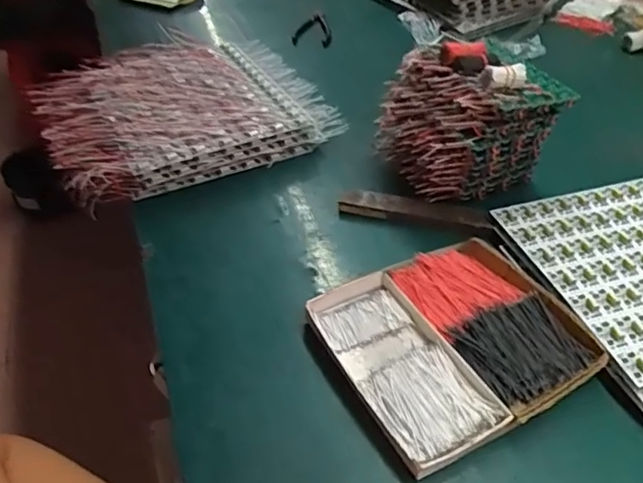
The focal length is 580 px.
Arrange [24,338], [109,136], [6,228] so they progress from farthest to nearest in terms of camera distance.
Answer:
1. [6,228]
2. [24,338]
3. [109,136]

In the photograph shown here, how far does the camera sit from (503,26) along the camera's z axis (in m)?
1.083

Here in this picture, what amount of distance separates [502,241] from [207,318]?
32.3 centimetres

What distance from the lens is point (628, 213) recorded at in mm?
623

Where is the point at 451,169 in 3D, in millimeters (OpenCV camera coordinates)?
(144, -80, 642)

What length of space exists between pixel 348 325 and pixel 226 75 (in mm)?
463

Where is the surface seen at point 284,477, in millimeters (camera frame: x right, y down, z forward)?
(-28, 177, 435)

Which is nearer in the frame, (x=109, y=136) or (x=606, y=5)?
(x=109, y=136)

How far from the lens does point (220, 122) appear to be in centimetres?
73.8

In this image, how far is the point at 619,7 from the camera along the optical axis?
106.5cm

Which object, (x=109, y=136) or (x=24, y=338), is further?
(x=24, y=338)

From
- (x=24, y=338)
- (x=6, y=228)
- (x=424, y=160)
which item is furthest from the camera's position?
(x=6, y=228)

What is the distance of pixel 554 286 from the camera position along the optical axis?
1.810ft

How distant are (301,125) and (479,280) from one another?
323mm

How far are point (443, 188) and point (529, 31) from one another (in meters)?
0.583

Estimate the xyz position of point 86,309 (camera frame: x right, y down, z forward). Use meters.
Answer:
(-0.595, 0.171, 1.466)

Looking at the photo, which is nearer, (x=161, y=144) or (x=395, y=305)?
(x=395, y=305)

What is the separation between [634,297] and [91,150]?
2.002ft

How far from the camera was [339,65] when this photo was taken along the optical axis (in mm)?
1109

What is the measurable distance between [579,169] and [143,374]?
1029mm

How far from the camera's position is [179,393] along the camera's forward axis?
500 millimetres

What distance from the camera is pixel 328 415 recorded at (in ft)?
1.582

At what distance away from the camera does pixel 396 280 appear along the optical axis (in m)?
0.573
